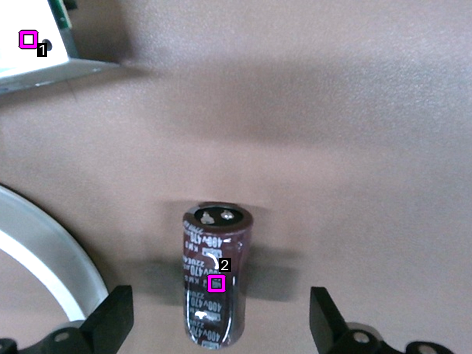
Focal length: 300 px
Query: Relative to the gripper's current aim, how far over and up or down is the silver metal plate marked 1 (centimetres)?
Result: left 4.8, up 11.1
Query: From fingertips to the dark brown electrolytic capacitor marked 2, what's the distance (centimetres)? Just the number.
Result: 4.5
